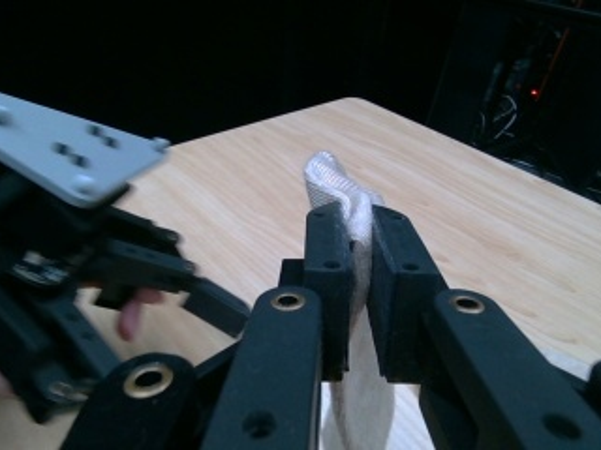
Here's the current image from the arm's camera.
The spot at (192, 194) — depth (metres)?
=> 0.440 m.
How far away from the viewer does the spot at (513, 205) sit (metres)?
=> 0.454 m.
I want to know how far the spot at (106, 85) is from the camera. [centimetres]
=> 89.2 cm.
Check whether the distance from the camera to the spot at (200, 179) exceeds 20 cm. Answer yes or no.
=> Yes.
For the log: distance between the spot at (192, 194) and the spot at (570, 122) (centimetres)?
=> 155.3 cm.
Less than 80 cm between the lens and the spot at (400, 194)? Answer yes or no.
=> Yes.
